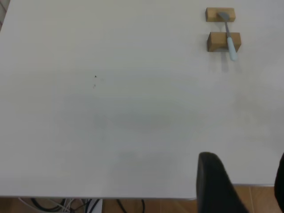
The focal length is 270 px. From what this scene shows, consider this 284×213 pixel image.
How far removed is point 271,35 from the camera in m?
0.594

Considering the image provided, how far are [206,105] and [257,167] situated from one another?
0.138 m

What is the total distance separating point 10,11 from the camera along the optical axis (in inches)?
24.36

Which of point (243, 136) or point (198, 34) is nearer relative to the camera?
point (243, 136)

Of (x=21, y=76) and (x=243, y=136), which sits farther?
(x=21, y=76)

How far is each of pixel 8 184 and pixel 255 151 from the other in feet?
1.382

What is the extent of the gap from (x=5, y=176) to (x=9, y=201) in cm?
121.9

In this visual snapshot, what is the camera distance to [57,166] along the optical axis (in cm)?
46.6

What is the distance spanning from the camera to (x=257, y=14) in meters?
0.622

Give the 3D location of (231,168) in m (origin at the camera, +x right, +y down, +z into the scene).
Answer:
(0.146, 0.101, 0.465)

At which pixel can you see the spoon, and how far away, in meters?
[231, 42], 0.534 meters

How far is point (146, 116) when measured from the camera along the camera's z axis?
1.664 feet

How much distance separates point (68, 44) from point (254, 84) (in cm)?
38.9

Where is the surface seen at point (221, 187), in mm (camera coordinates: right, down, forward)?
(26, 27, 94)

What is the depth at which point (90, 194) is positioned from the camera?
44.7cm

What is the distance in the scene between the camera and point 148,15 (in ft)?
2.028

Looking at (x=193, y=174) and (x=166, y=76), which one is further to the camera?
(x=166, y=76)

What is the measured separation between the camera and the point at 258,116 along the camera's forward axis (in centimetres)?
50.8
